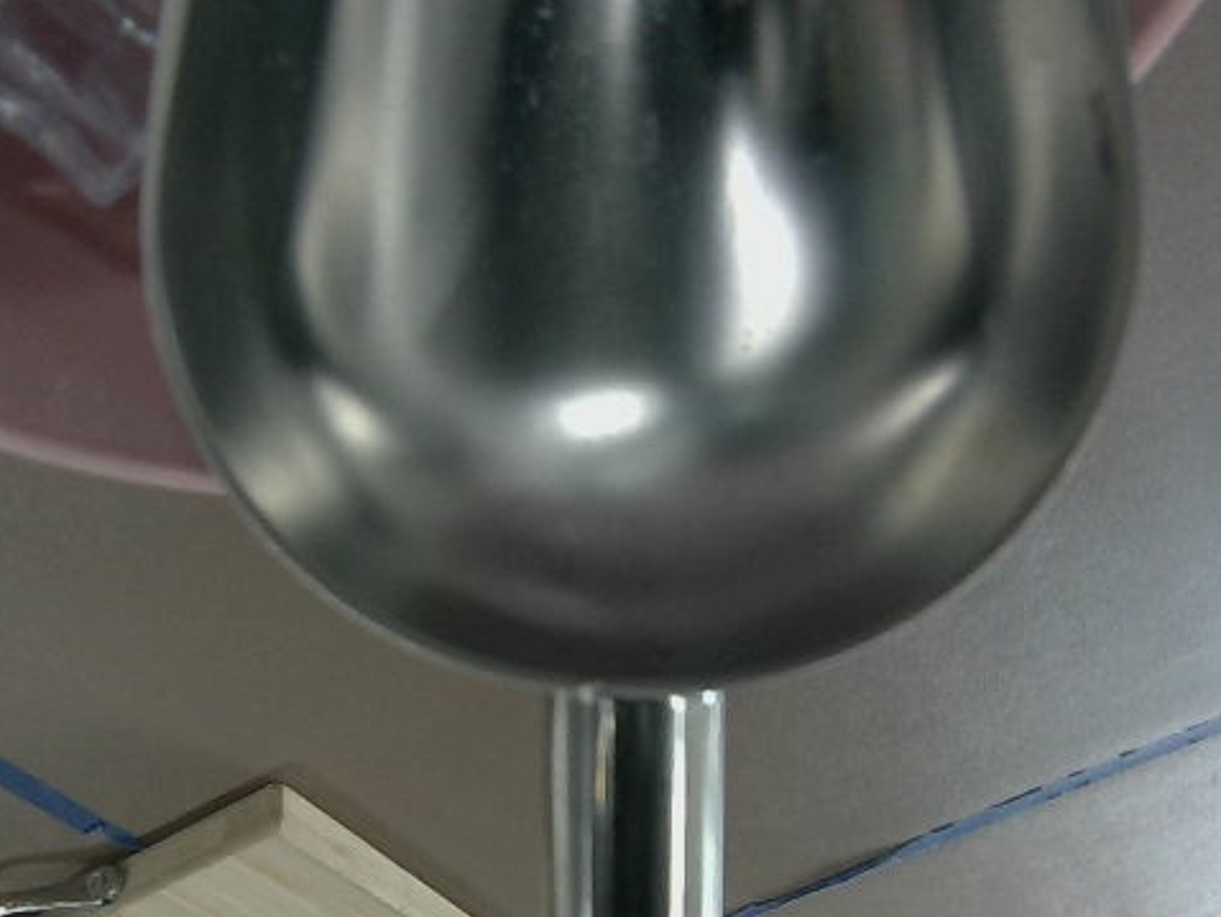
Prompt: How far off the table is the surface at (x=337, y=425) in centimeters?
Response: about 12.2 cm

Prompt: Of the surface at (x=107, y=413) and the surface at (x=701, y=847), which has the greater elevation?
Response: the surface at (x=701, y=847)

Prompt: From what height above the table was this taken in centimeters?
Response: about 21.9 cm

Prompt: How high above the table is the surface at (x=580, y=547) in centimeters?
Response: about 13.7 cm

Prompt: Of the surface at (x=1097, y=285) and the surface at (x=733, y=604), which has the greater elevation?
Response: the surface at (x=733, y=604)

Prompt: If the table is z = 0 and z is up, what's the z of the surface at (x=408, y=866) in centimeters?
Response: about 0.0 cm

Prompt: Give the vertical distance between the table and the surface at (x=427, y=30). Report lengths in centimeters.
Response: about 10.0 cm

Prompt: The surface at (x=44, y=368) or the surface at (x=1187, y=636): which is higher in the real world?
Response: the surface at (x=44, y=368)

